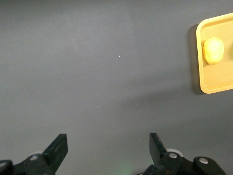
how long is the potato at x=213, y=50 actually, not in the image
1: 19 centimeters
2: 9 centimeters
2
